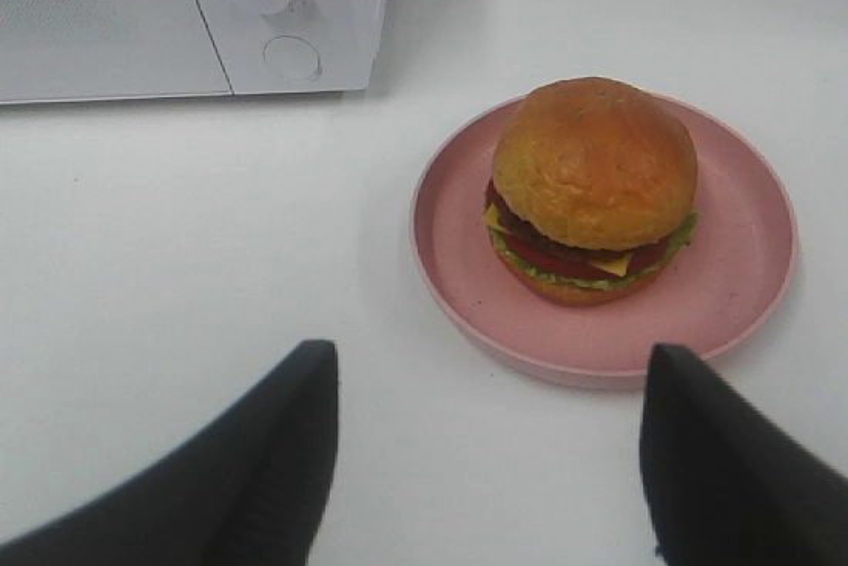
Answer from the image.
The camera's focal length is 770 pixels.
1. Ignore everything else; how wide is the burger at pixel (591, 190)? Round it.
Around 11 centimeters across.
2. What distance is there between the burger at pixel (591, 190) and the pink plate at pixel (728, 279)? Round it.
Around 11 centimeters, point to point.
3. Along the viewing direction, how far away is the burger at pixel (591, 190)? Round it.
34 centimeters or so.
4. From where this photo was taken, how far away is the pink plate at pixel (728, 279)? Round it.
Roughly 40 centimeters from the viewpoint.
